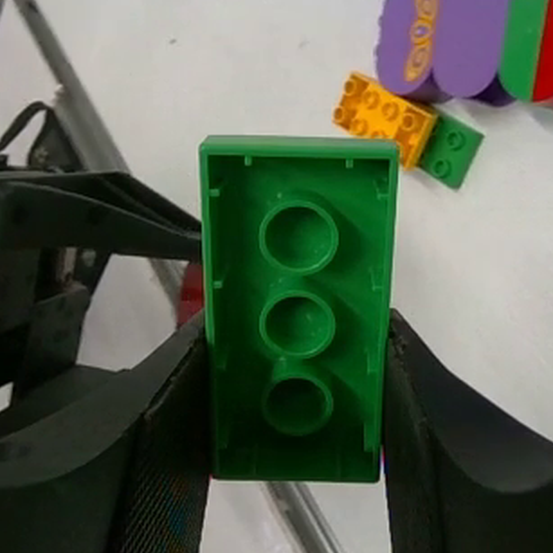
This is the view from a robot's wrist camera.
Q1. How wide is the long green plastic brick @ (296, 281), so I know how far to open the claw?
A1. 3.2 centimeters

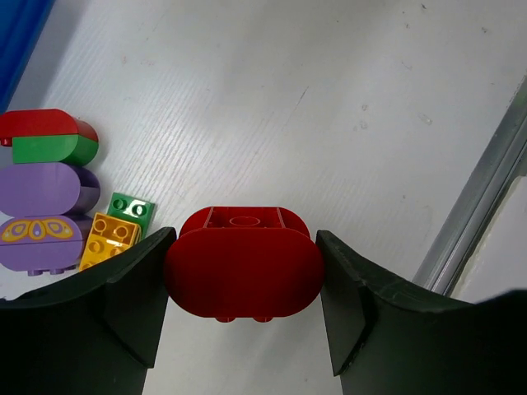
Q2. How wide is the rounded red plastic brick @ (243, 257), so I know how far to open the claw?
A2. 6.0 centimeters

